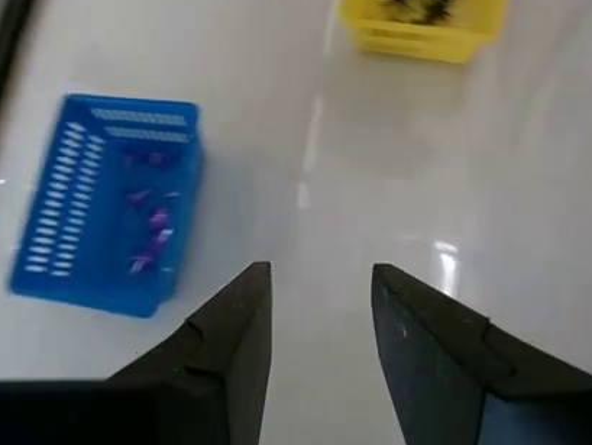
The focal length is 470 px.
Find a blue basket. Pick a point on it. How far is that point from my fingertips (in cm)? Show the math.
Where the fingertips would meet: pixel (324, 284), depth ≈ 11.0 cm
Blue basket: pixel (110, 205), depth ≈ 38.7 cm
Ahead = object depth − fingertip depth = 38.7 − 11.0 = 27.7 cm
Right of the fingertips ≈ -15.1 cm
Down from the fingertips ≈ -1.7 cm
Distance = √(ahead² + right² + down²) = √(27.7² + (-15.1)² + (-1.7)²) = 31.6 cm
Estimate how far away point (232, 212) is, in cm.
37.4
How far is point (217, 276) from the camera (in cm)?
36.2
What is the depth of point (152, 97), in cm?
41.2
